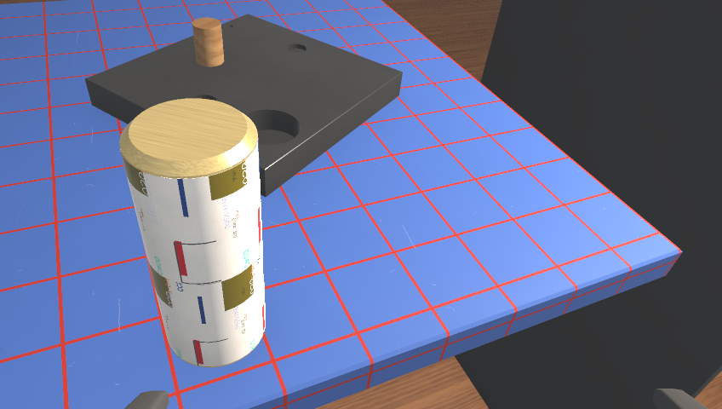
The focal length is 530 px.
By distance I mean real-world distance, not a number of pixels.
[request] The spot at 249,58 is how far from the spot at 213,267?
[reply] ~314 millimetres.
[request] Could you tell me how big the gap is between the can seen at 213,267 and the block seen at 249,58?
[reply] ~90 millimetres.
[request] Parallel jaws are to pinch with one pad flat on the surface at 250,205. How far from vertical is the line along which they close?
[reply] ~90°.
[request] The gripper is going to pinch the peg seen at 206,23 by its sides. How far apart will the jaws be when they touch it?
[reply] ~24 millimetres.
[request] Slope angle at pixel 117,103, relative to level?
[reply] ~90°.
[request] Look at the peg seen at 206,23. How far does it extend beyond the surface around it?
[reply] ~35 millimetres.
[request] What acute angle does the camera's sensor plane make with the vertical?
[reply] ~41°.
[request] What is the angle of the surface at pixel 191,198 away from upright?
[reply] ~0°.
